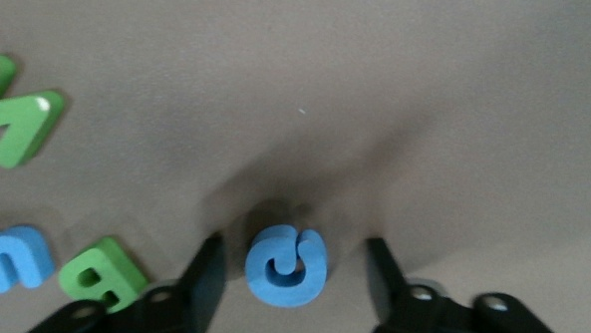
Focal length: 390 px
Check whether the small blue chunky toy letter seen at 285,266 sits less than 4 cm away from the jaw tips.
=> Yes.
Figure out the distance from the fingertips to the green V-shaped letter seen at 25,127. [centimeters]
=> Approximately 11.2 cm.
